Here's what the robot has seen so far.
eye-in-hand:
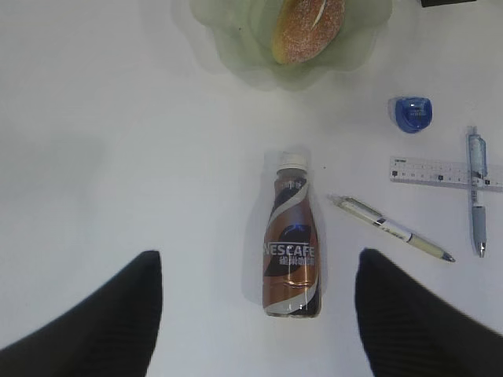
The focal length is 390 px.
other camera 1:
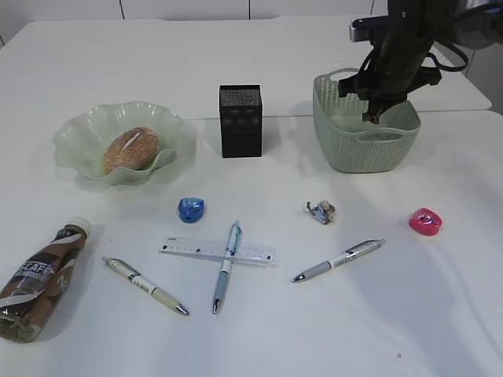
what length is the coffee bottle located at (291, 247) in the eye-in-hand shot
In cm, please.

16.2

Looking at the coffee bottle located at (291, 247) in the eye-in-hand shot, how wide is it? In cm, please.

5.4

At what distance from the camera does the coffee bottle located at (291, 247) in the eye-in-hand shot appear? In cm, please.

37.2

